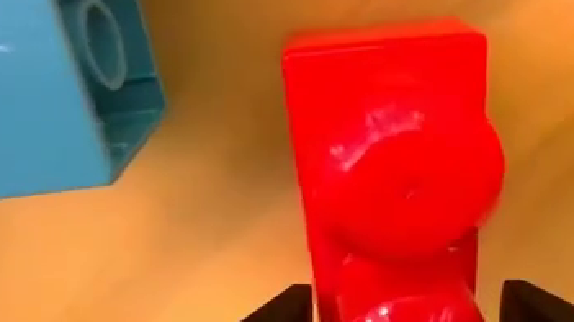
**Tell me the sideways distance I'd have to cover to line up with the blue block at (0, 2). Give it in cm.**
It comes to 5.1 centimetres left.

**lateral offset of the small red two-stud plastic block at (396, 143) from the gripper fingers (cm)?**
0.5 centimetres left or so.

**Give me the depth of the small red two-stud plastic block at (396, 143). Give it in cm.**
About 7.1 centimetres.

